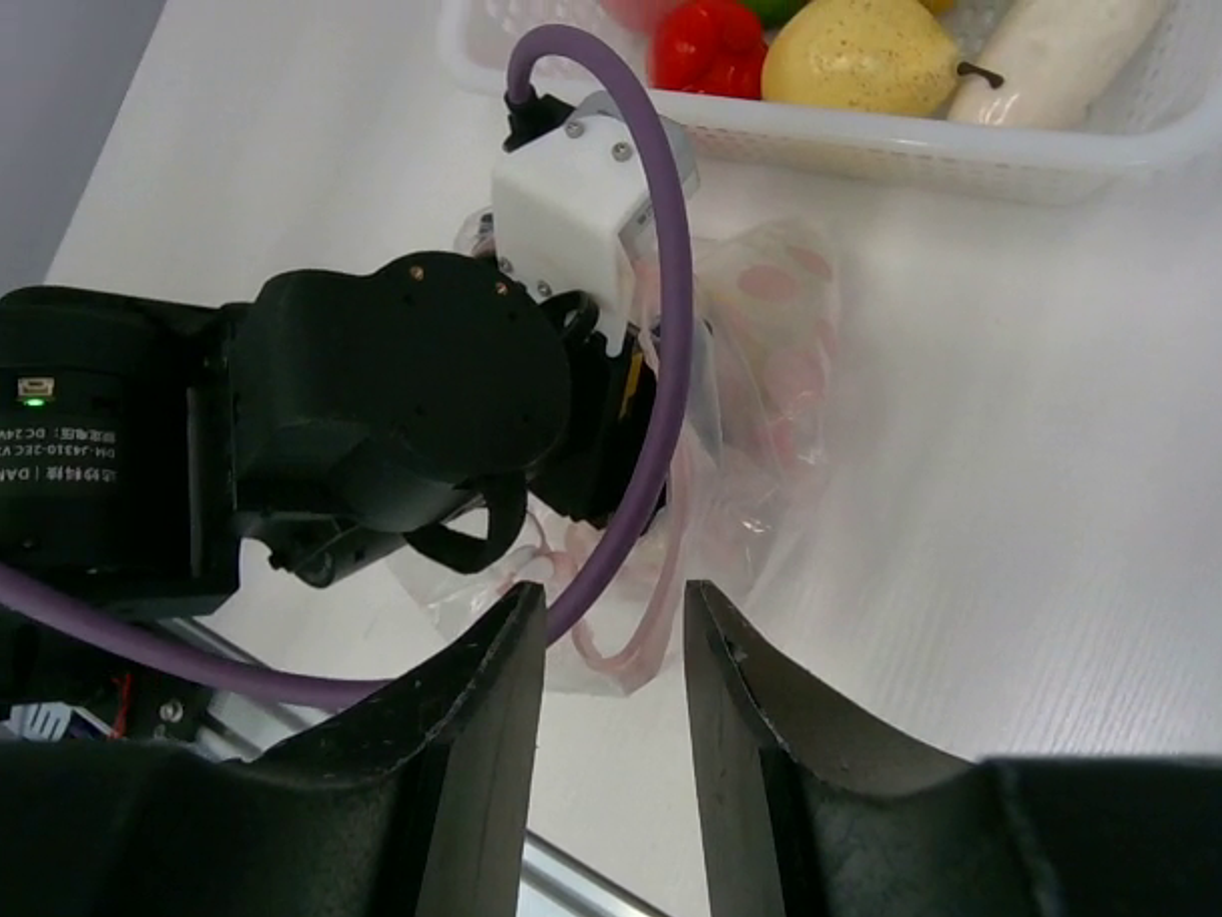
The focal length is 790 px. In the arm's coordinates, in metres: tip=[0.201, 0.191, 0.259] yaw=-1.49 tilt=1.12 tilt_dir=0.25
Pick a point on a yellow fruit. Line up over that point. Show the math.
Yellow fruit: at (853, 55)
Spot straight below the gripper: (792, 636)
Offset right in the image: about 0.049 m
Offset up in the image: about 0.245 m
Image right, in the arm's axes = (cos(yaw), sin(yaw)) = (cos(-1.49), sin(-1.49)) = (0.081, -0.997)
Image up, in the arm's axes = (-sin(yaw), cos(yaw)) = (0.997, 0.081)
Move = offset right * image right + offset up * image up = 0.049 * (0.081, -0.997) + 0.245 * (0.997, 0.081) = (0.248, -0.029) m
Goal = tip + move = (0.201, 0.191) + (0.248, -0.029) = (0.449, 0.162) m
Length of the move = sqrt(0.248^2 + (-0.029)^2) = 0.250 m
Lined up already (within 0.02 m)? 0.250 >= 0.02, so no
